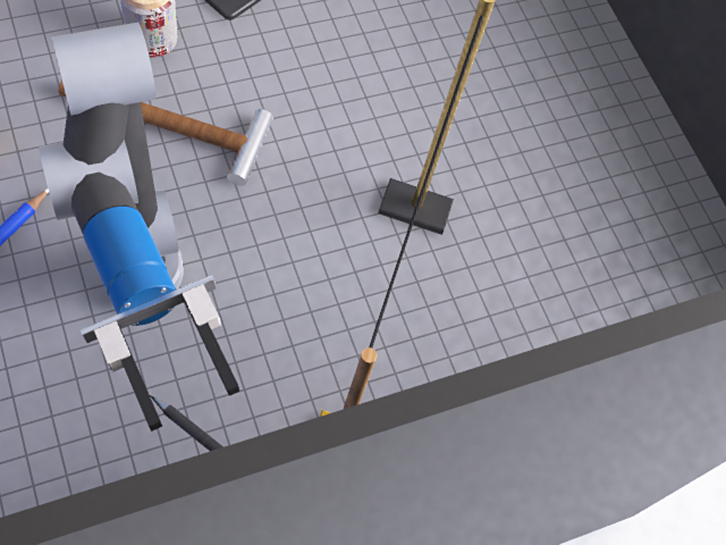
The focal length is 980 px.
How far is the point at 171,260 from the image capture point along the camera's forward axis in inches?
47.36

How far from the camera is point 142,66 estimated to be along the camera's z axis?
2.988 feet

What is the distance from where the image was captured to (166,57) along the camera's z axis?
1.38 metres

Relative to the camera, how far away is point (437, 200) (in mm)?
1313

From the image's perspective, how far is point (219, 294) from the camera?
48.39 inches

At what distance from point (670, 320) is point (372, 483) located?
23.6 centimetres

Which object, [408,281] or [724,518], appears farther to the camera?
[724,518]

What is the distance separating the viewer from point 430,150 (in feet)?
3.90

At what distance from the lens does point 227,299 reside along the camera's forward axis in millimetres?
1228

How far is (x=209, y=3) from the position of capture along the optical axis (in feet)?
4.68

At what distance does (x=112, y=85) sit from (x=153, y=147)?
40.6 centimetres

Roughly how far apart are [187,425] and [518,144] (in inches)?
29.08

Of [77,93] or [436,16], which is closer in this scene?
[77,93]

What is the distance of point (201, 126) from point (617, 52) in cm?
64.7

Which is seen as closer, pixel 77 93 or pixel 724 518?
pixel 77 93

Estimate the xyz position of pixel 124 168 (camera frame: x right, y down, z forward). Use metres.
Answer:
(-0.233, -0.101, 0.958)

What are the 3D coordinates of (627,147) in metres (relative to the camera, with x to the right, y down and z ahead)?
(0.384, -0.182, 1.412)

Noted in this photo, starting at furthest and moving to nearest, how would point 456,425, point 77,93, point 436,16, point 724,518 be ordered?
point 724,518 > point 436,16 > point 77,93 > point 456,425

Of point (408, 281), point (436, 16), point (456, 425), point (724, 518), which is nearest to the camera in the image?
point (456, 425)

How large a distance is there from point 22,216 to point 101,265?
373 millimetres

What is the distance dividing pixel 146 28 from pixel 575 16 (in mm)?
653

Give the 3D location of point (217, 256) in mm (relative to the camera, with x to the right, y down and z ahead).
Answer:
(-186, -21, 1252)

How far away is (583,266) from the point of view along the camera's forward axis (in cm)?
131.4
